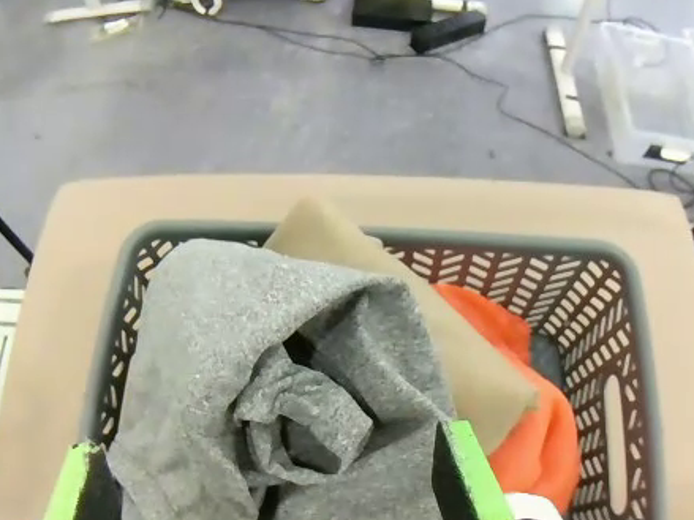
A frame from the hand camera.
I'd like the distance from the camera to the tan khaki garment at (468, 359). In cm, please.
Looks like 25.2 cm.
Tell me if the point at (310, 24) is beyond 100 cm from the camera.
yes
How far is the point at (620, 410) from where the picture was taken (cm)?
Depth: 29.7 cm.
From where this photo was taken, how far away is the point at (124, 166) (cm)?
It's about 160.9 cm away.
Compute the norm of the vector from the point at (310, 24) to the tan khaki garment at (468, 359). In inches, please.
72.9 in or so.
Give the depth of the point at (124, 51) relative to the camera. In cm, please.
The camera is 185.7 cm from the point at (124, 51).
